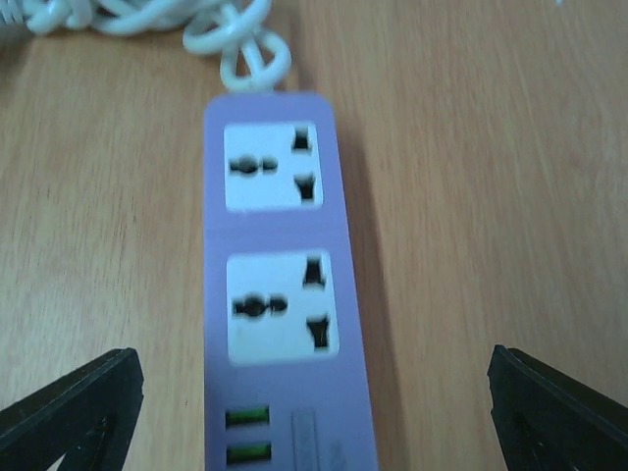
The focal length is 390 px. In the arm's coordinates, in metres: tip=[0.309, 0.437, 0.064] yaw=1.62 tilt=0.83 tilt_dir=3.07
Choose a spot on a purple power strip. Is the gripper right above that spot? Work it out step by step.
Purple power strip: at (288, 402)
Going straight down, the gripper lands at: (305, 371)
Error right in the picture ~ -0.004 m
Error up in the picture ~ -0.009 m
Picture right, in the arm's axes = (cos(yaw), sin(yaw)) = (cos(1.62), sin(1.62)) = (-0.049, 0.999)
Picture up, in the arm's axes = (-sin(yaw), cos(yaw)) = (-0.999, -0.049)
Move = error right * picture right + error up * picture up = -0.004 * (-0.049, 0.999) + (-0.009) * (-0.999, -0.049) = (0.009, -0.004) m
Goal = tip + move = (0.309, 0.437) + (0.009, -0.004) = (0.318, 0.433) m
Distance to move = sqrt(0.009**2 + (-0.004)**2) = 0.010 m
Lined up (within 0.02 m)? 0.010 < 0.02, so yes
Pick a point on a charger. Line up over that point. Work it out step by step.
Charger: at (223, 26)
Going straight down, the gripper lands at: (305, 371)
Error right in the picture ~ -0.038 m
Error up in the picture ~ 0.149 m
Picture right, in the arm's axes = (cos(yaw), sin(yaw)) = (cos(1.62), sin(1.62)) = (-0.049, 0.999)
Picture up, in the arm's axes = (-sin(yaw), cos(yaw)) = (-0.999, -0.049)
Move = error right * picture right + error up * picture up = -0.038 * (-0.049, 0.999) + 0.149 * (-0.999, -0.049) = (-0.147, -0.045) m
Goal = tip + move = (0.309, 0.437) + (-0.147, -0.045) = (0.162, 0.392) m
Distance to move = sqrt((-0.147)**2 + (-0.045)**2) = 0.154 m
Lined up before moving (within 0.02 m)? 0.154 >= 0.02, so no
